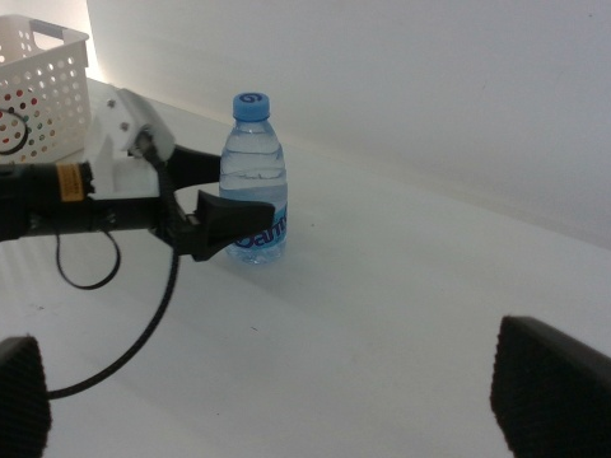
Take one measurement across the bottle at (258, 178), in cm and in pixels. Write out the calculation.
Physical span ≈ 5.9 cm
Endpoints: (220, 178), (285, 178)
Span in pixels = 285 − 220 = 65 px
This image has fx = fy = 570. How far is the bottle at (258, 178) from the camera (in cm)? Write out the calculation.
Depth = focal length × physical span / span in pixels = 570 × 5.9 / 65 = 51.7 cm
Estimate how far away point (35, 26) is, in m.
0.77
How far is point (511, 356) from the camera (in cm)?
11.0
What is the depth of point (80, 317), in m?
0.51
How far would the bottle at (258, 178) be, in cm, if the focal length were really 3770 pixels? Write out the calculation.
Depth = focal length × physical span / span in pixels = 3770 × 5.9 / 65 = 342.2 cm
